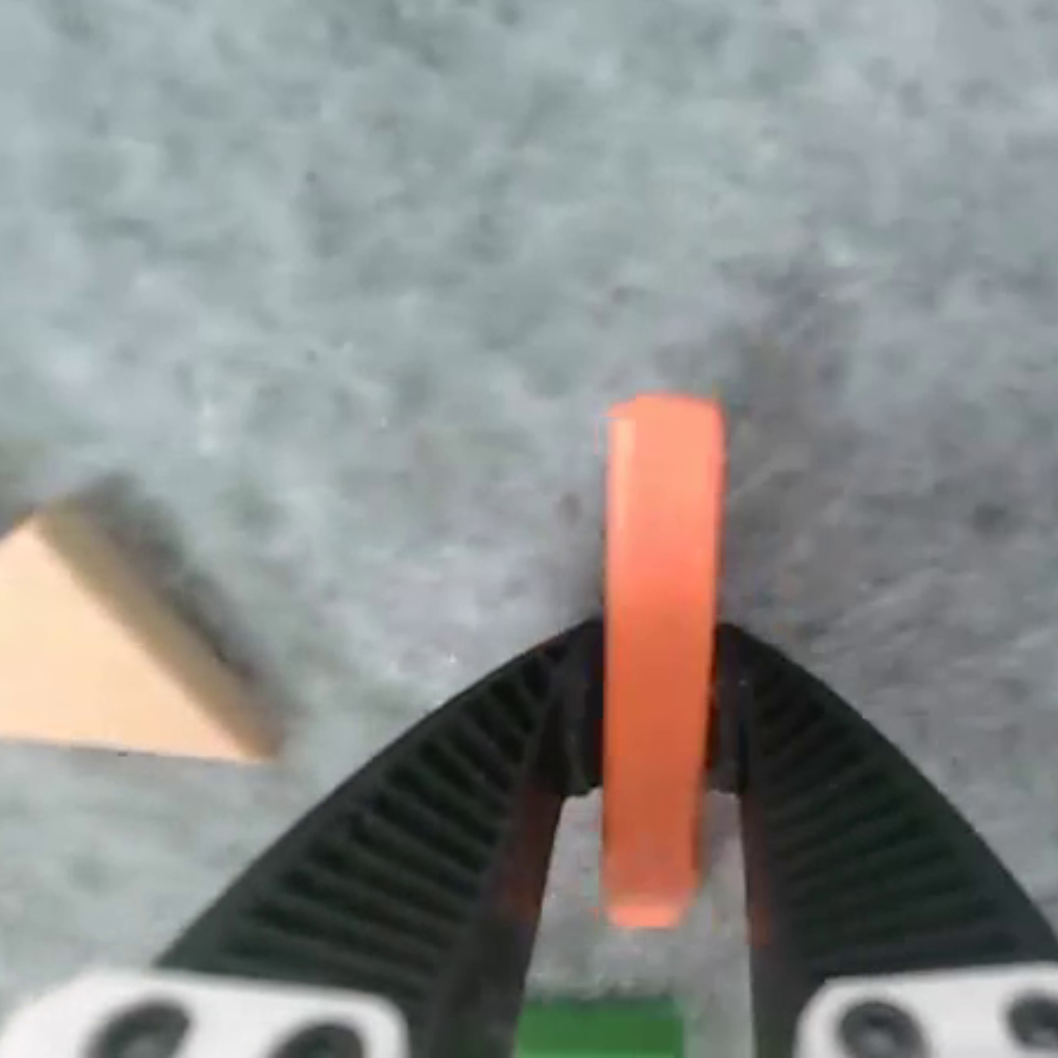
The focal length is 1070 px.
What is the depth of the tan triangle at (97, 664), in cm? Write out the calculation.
Actual size ≈ 2.1 cm
Edges: (90, 744), (110, 545)
Apparent size = √((110 − 90)² + (744 − 545)²) = 200 px
Distance from the camera = focal length × actual size ÷ apparent size = 1070 × 2.1 ÷ 200 = 11.2 cm
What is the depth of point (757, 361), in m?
0.109
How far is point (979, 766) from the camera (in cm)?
12.6
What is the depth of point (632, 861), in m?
0.113
